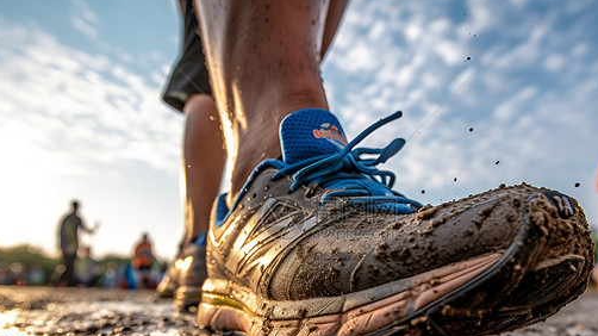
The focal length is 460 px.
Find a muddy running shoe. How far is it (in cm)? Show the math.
Location: (380, 253)
Opposite edges: (209, 246), (591, 263)
Size in the image = sqrt((591 - 209)^2 + (263 - 246)^2) = 382 px
Real size: about 26.4 cm
Distance = focal length * real size / size in the image = 460 * 26.4 / 382 = 31.8 cm
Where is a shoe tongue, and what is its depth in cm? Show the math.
Location: (310, 135)
Opposite edges: (280, 141), (342, 129)
Size in the image = sqrt((342 - 280)^2 + (141 - 129)^2) = 63 px
Real size: about 5.7 cm
Distance = focal length * real size / size in the image = 460 * 5.7 / 63 = 41.6 cm
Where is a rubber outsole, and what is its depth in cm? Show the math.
Location: (416, 303)
Opposite edges: (201, 324), (587, 271)
Size in the image = sqrt((587 - 201)^2 + (324 - 271)^2) = 390 px
Real size: about 23.9 cm
Distance = focal length * real size / size in the image = 460 * 23.9 / 390 = 28.2 cm
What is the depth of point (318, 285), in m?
0.337
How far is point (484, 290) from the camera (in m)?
0.269
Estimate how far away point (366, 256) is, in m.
0.322
